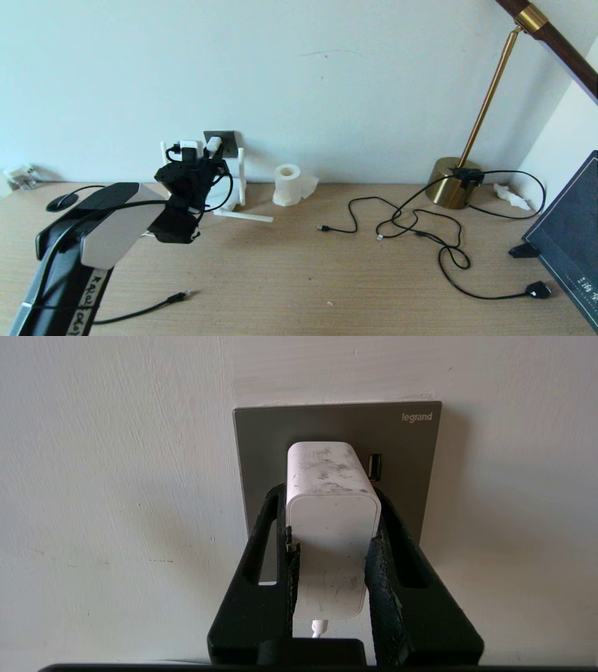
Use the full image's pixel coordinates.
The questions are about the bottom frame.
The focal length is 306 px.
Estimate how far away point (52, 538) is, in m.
0.164
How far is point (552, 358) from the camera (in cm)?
13.1
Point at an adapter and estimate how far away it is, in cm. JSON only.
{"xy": [332, 523], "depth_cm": 10.2}
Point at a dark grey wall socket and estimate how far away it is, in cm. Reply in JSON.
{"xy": [261, 444], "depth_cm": 13.7}
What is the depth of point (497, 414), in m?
0.140
